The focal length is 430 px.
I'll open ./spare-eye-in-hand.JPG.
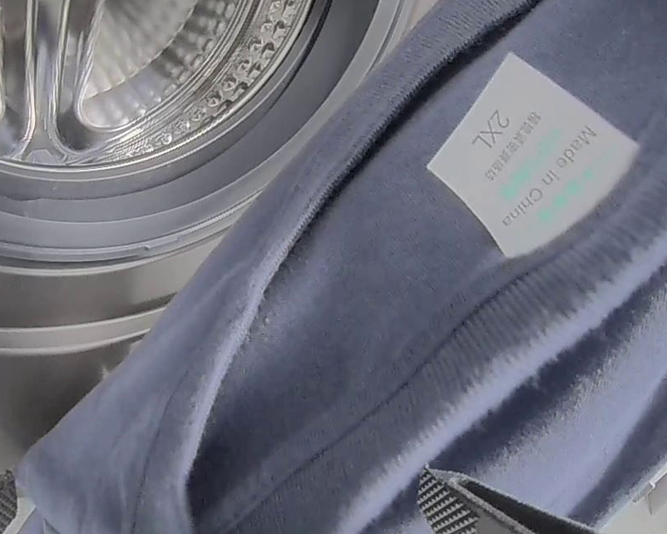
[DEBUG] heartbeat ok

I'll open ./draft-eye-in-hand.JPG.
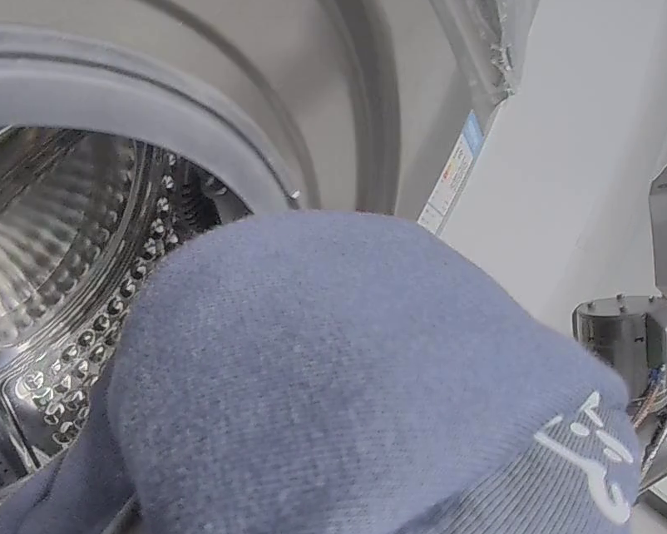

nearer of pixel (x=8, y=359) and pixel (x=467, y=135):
Pixel (x=467, y=135).
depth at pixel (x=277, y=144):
17 cm.
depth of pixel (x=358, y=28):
17 cm.
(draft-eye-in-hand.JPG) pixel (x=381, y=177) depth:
25 cm.
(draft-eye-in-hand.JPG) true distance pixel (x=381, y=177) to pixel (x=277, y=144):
9 cm.
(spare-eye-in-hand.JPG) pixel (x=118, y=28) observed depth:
39 cm.
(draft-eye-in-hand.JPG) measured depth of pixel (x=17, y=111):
8 cm.
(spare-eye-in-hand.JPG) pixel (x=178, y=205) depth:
25 cm.
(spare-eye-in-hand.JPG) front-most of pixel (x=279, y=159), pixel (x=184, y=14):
Pixel (x=279, y=159).
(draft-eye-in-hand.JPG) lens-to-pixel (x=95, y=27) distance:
9 cm.
